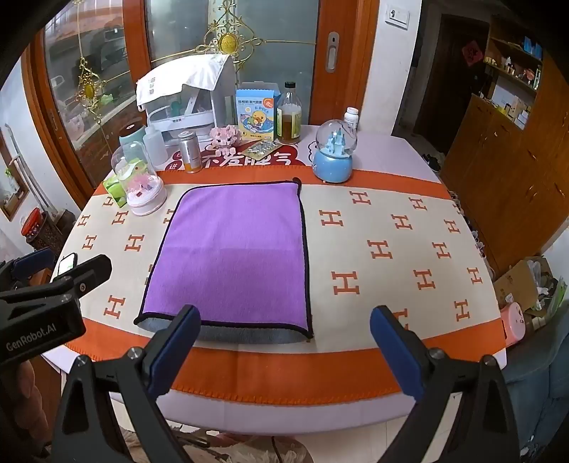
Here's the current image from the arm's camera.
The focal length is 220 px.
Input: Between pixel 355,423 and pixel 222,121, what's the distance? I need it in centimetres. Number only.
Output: 84.6
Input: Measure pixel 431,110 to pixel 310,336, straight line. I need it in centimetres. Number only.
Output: 346.4
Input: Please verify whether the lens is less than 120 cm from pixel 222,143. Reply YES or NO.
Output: YES.
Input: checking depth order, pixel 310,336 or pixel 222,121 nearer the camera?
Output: pixel 310,336
